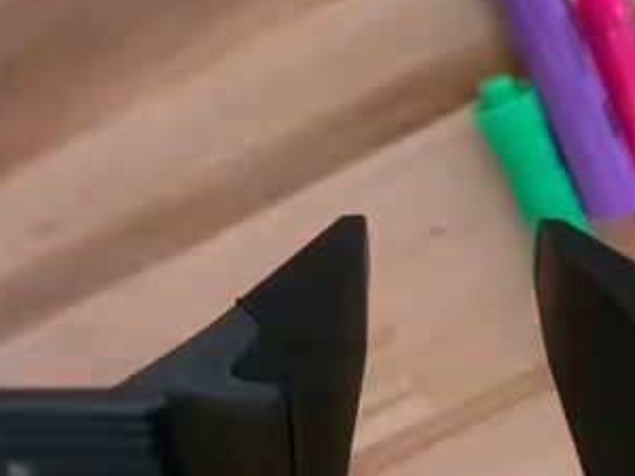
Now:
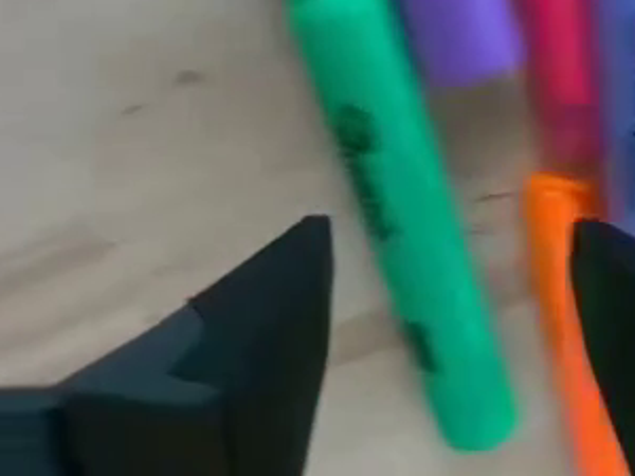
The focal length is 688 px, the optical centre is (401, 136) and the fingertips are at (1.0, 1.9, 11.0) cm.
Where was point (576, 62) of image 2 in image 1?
out of view
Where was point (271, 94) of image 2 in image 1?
[488, 235]
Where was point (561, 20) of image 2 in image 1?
out of view
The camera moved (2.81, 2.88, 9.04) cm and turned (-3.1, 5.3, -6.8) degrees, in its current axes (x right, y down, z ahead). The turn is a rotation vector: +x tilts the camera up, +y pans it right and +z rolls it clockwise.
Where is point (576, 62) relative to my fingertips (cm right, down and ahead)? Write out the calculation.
In image 1: out of view, so can't triangulate
Depth by eye ≈ 12.1 cm
Right of the camera = (x − centre x) × depth ÷ focal length = (576 − 401) × 12.1 ÷ 688 = 3.1 cm
Down from the camera = (y − centre y) × depth ÷ focal length = (62 − 136) × 12.1 ÷ 688 = -1.3 cm
From the fingertips = (right, down, depth) − fingertips = (3.1, -1.3, 12.1) − (1.0, 1.9, 11.0) = (2.1, -3.2, 1.1) cm
Is that point where the fingertips would close? no
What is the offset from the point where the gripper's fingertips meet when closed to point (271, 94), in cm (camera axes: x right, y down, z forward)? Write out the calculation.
In image 1: (488, 235)
Lens distortion: small
Without the rotation = (488, 235) rotated by (3.1, -5.3, 6.8) degrees = (414, 203)
Shift in x = 414 − 271 = 143 px
Pixels from centre = 414 − 401 = 13 px
Depth = (focal length × move right − pixels from centre × move ahead) ÷ shift = (688 × 2.81 − 13 × 9.04) ÷ 143 = (1933.28 − 117.52) ÷ 143 = 1815.76 ÷ 143 = 12.7 cm
Right of the camera = (x − centre x) × depth ÷ focal length = (271 − 401) × 12.7 ÷ 688 = -2.4 cm
Down from the camera = (y − centre y) × depth ÷ focal length = (94 − 136) × 12.7 ÷ 688 = -0.8 cm
From the fingertips = (right, down, depth) − fingertips = (-2.4, -0.8, 12.7) − (1.0, 1.9, 11.0) = (-3.4, -2.7, 1.7) cm
Is that point where the fingertips would close? no
